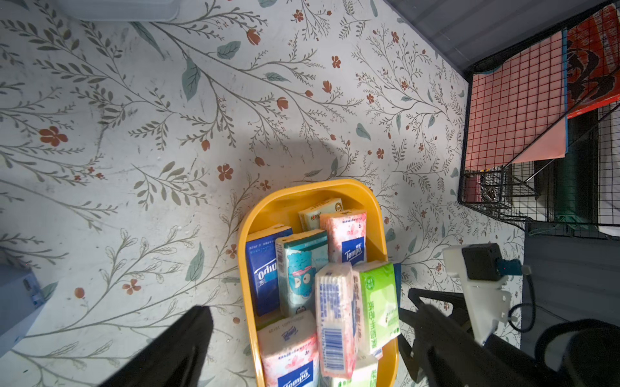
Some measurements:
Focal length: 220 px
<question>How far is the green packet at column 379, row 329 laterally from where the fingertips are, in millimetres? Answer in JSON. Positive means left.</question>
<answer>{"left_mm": -67}</answer>
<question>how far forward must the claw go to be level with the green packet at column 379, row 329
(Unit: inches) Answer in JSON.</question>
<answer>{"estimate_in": 2.7}</answer>
